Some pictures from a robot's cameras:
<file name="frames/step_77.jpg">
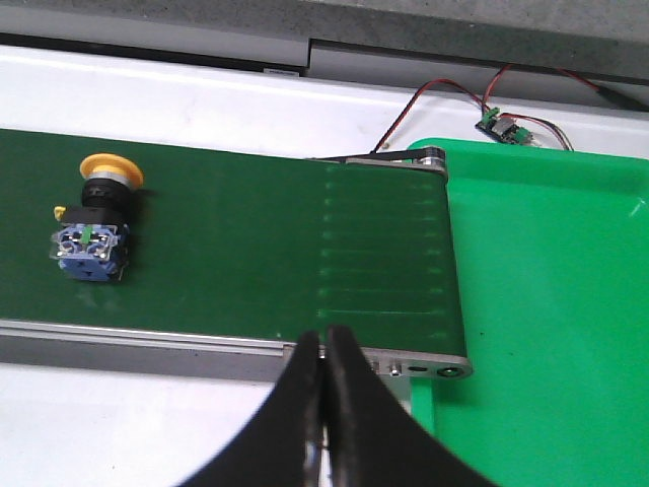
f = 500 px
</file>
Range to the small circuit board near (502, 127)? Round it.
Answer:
The camera is 50 cm from the small circuit board near (502, 127).
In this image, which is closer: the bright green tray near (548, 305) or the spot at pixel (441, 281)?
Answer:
The spot at pixel (441, 281) is nearer the lens.
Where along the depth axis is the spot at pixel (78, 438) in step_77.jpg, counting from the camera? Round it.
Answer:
Roughly 31 cm from the viewpoint.
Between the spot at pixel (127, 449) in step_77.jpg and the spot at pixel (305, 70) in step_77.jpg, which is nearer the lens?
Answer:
That's the spot at pixel (127, 449) in step_77.jpg.
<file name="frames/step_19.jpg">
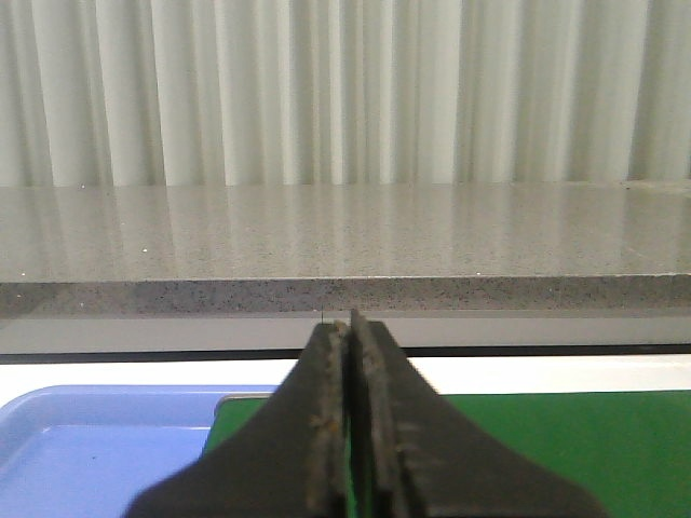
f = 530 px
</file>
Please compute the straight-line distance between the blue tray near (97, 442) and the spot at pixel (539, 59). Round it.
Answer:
~98 cm
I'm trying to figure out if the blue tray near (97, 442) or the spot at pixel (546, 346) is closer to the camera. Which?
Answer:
The blue tray near (97, 442), I think.
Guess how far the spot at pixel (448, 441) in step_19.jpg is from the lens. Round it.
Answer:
Roughly 7 cm from the viewpoint.
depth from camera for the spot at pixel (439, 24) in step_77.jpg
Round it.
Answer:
Depth: 46 cm.
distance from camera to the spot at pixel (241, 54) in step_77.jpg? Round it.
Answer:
Its depth is about 52 cm.
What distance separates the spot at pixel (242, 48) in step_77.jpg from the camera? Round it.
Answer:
It's about 52 cm away.
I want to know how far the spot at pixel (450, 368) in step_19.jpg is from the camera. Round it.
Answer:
Roughly 57 cm from the viewpoint.
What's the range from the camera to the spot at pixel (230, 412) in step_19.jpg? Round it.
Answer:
Depth: 37 cm.
